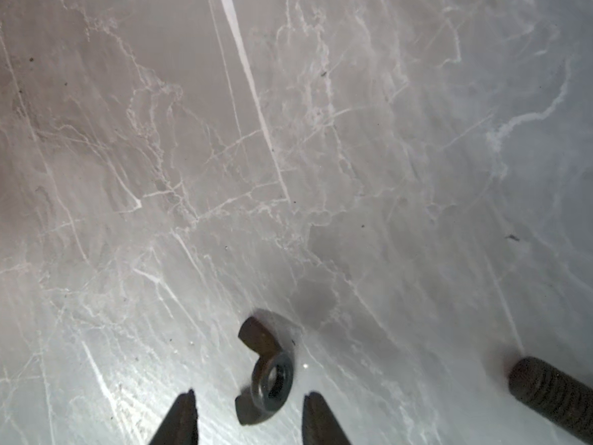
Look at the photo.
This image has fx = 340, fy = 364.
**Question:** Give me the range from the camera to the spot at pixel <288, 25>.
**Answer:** It's roughly 152 mm from the lens.

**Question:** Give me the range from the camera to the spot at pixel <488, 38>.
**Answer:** It's roughly 147 mm from the lens.

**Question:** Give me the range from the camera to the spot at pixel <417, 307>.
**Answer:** It's roughly 142 mm from the lens.

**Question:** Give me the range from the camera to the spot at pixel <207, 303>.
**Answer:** It's roughly 146 mm from the lens.

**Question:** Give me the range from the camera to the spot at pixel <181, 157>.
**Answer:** It's roughly 151 mm from the lens.

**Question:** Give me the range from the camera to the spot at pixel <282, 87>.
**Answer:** It's roughly 151 mm from the lens.

